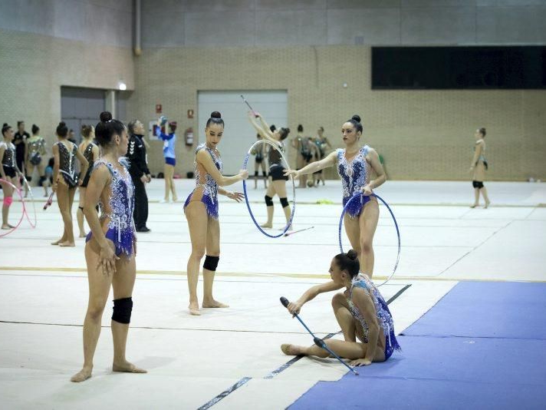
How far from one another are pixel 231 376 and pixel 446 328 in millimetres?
2667

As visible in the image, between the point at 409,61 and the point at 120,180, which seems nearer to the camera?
the point at 120,180

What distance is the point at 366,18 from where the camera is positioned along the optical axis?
35.4 meters

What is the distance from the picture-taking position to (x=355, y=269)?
287 inches

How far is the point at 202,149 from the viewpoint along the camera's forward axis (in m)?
9.59

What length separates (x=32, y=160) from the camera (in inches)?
1137

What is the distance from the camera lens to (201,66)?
3690cm

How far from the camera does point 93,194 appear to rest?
261 inches

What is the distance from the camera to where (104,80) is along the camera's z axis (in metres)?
35.1

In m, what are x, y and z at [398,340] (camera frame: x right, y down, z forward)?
(1.16, 1.25, 8.09)

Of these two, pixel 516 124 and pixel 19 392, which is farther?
pixel 516 124

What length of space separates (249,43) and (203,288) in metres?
27.5

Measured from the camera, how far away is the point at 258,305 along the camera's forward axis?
9.90 metres

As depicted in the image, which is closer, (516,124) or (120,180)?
(120,180)

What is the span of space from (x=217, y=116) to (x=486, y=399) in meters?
5.03

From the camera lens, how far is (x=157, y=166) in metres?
37.9

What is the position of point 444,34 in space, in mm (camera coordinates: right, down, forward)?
(6810, -6781, 34849)

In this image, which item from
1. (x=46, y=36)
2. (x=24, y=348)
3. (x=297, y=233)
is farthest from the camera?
(x=46, y=36)

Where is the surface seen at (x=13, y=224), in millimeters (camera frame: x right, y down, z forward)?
(-5580, 420, 18720)

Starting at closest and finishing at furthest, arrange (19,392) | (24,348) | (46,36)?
(19,392) < (24,348) < (46,36)

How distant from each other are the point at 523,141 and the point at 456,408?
30959mm

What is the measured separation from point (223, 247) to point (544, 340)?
25.7 ft

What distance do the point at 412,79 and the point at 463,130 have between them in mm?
2930
